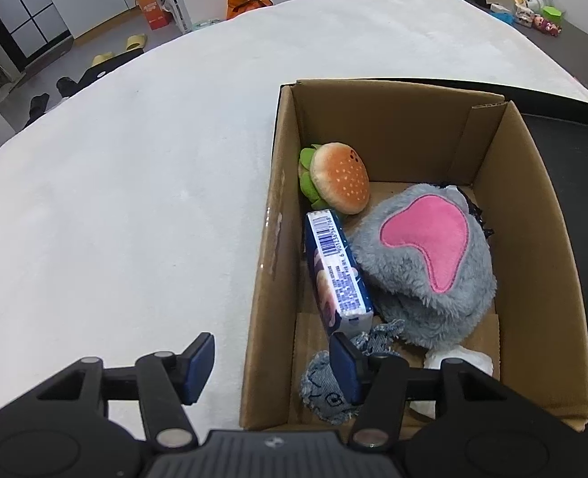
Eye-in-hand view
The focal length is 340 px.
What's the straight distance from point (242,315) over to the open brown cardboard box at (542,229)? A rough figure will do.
roughly 21 centimeters

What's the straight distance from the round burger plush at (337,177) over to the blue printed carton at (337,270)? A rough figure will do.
roughly 7 centimeters

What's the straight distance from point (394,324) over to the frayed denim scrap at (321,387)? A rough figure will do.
roughly 5 centimeters

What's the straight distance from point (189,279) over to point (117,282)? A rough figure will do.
roughly 7 centimeters

